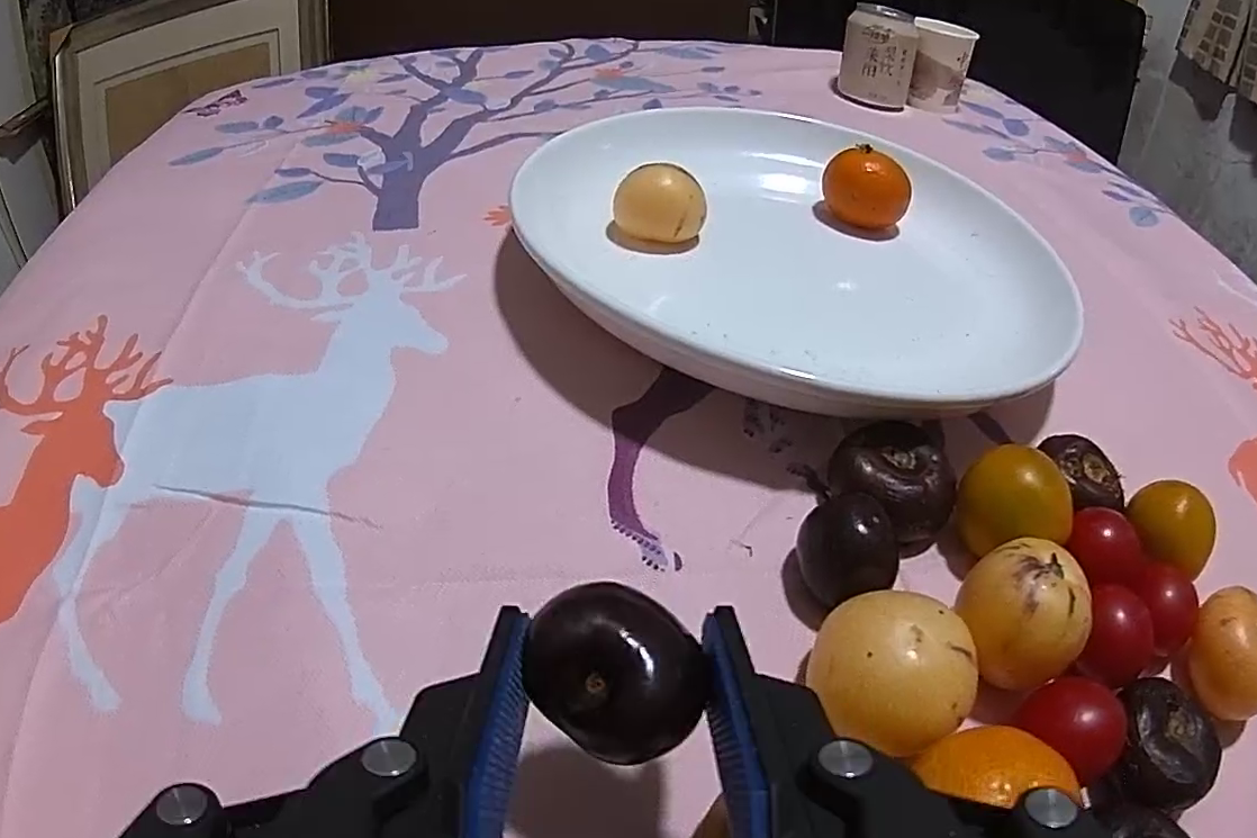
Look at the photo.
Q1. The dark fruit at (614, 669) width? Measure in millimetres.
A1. 32 mm

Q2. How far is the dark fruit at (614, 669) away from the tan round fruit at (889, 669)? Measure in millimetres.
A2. 71 mm

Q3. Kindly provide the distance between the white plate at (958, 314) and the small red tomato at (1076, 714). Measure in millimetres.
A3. 198 mm

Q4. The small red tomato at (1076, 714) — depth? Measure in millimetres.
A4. 133 mm

